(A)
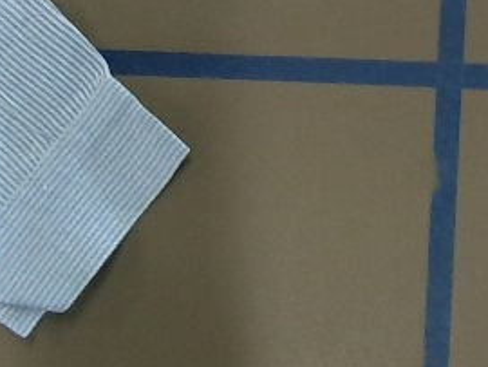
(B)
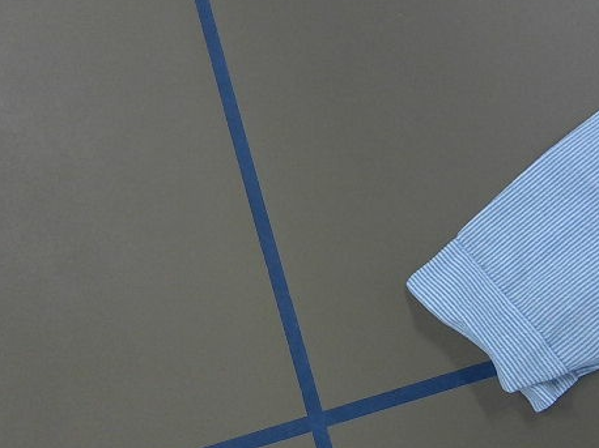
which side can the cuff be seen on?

right

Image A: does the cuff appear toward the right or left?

left

